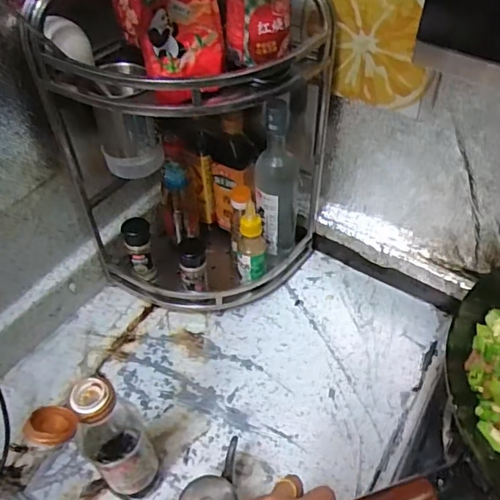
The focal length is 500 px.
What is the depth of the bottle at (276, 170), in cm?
71.8
